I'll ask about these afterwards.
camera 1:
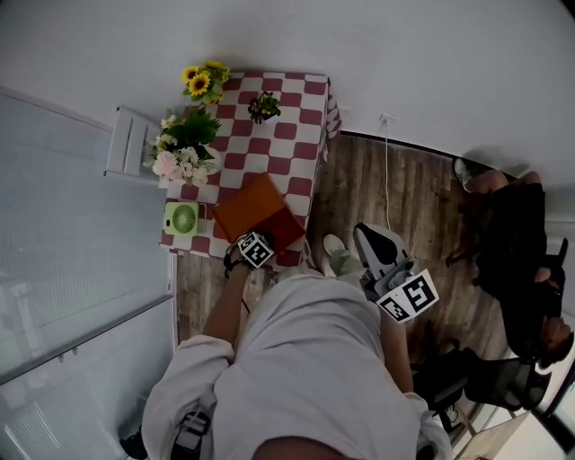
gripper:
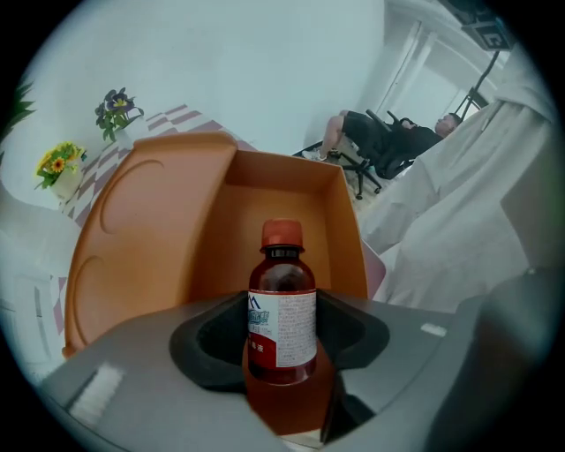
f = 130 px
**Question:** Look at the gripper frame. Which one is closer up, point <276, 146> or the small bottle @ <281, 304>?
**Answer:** The small bottle @ <281, 304>

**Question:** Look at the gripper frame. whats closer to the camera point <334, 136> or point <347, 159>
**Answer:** Point <334, 136>

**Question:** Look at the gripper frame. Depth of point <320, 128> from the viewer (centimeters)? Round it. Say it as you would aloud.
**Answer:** One hundred four centimetres

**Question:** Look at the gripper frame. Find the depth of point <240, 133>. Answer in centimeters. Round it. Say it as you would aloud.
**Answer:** Sixty-four centimetres

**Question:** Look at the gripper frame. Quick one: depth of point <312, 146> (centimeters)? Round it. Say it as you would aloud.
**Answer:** One hundred fifteen centimetres

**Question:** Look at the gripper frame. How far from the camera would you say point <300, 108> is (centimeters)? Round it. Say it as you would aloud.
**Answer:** Seventy-five centimetres

